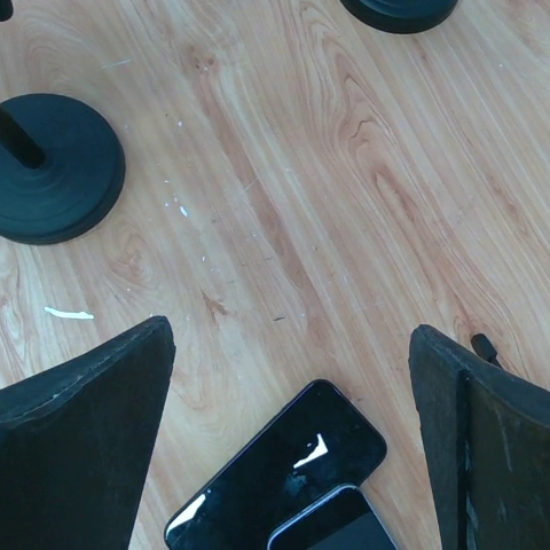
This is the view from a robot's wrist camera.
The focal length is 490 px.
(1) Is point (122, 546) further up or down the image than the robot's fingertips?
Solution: down
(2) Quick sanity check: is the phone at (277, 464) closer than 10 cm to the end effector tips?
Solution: no
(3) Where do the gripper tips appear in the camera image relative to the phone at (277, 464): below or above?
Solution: above
